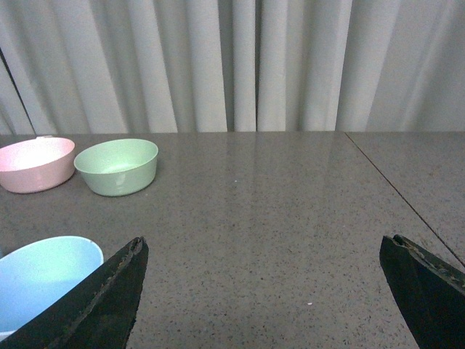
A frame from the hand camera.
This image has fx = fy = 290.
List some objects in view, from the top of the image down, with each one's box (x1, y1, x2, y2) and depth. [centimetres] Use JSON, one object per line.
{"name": "white curtain", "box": [0, 0, 465, 134], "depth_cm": 57.5}
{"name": "pink bowl", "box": [0, 136, 75, 193], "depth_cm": 47.9}
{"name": "green bowl", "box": [74, 139, 158, 196], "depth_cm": 48.1}
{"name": "light blue bowl", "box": [0, 236, 103, 341], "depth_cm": 21.2}

